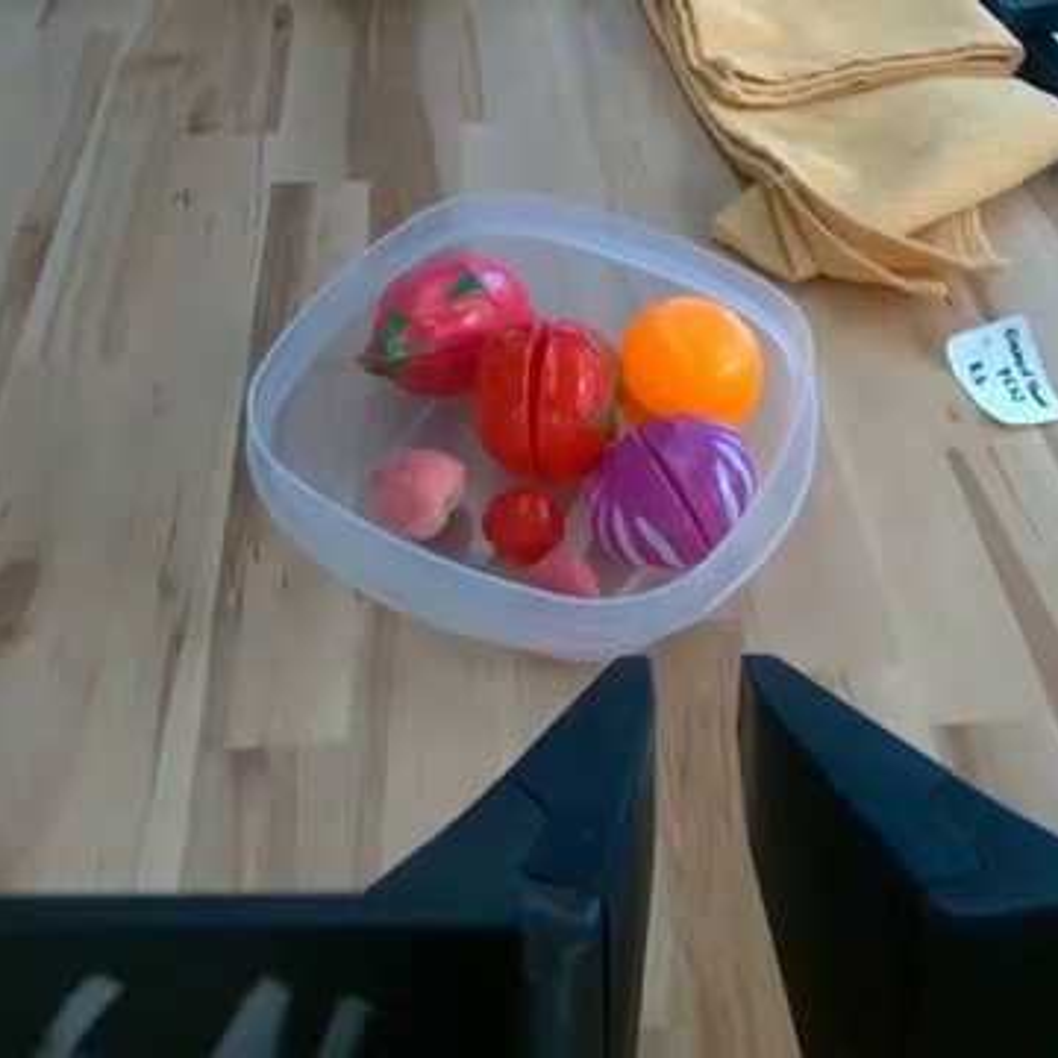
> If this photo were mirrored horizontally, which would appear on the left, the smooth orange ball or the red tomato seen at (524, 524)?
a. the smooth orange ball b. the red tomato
a.
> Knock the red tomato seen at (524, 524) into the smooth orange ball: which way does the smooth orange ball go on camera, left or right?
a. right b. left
a.
